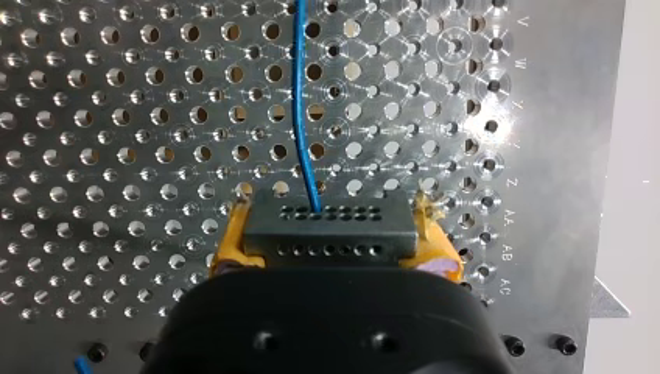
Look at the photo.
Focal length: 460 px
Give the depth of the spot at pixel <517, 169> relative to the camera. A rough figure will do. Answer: 10 inches
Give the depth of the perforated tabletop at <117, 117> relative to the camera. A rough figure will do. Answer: 10 inches
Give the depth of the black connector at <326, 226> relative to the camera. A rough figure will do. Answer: 5 inches
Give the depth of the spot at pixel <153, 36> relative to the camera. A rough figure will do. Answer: 10 inches
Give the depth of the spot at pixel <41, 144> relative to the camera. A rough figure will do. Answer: 10 inches
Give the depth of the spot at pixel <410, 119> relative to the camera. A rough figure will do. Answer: 10 inches
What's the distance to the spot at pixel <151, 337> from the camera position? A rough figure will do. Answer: 11 inches
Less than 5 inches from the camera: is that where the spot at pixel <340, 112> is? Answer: no
